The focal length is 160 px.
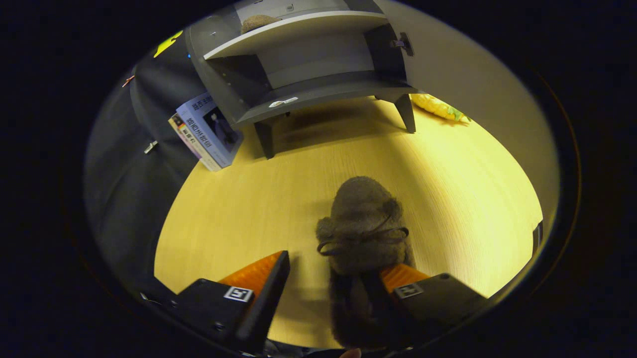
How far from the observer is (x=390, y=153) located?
25.7 cm

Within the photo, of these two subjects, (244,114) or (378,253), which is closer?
(378,253)

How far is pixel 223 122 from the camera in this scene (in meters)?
0.363

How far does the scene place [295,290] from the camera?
0.502 feet

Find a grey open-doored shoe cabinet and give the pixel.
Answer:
(308, 89)

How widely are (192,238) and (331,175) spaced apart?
33.0 centimetres

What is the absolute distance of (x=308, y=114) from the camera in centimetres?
44.7

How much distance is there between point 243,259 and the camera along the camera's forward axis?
19.7cm

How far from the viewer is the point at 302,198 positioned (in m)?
0.246

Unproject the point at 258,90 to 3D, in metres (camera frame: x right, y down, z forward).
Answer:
(-0.169, -0.283, 0.332)

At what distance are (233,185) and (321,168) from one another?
20.1cm

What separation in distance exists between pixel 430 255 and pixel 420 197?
9.1 cm

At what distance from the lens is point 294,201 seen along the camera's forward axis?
24.6 centimetres

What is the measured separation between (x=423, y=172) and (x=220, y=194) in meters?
0.401

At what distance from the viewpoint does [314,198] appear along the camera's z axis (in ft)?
0.789

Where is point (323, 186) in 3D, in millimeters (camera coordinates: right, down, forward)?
(1, 1, 250)

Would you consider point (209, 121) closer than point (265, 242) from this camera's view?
No

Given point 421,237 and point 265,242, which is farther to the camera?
point 265,242
